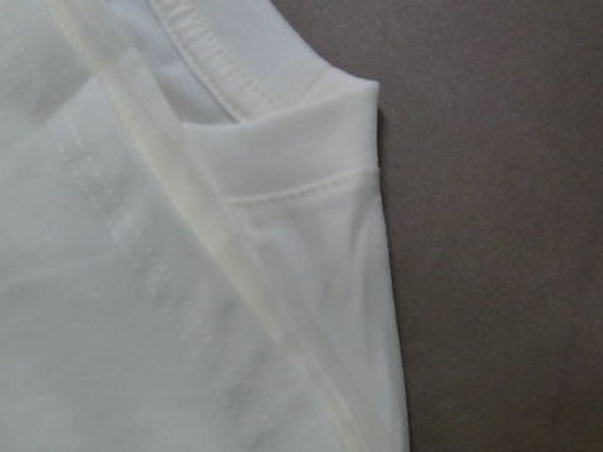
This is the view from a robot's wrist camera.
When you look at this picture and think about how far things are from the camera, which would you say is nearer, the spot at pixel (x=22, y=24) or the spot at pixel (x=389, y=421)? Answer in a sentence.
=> The spot at pixel (x=389, y=421) is nearer the lens.
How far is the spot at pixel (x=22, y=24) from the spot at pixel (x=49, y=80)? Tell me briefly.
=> Around 2.0 cm.
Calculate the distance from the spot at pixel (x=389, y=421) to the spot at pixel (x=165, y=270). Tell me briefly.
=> 6.7 cm or so.
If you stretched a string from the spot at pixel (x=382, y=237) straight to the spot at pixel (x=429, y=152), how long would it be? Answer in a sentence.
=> I'd say 2.5 cm.
